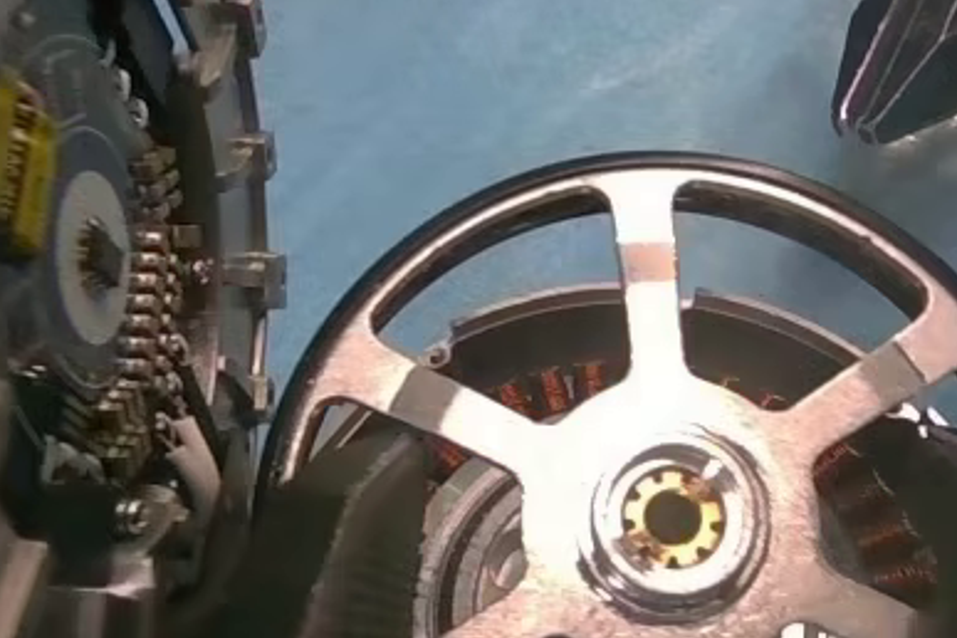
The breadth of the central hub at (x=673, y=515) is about 16 mm.
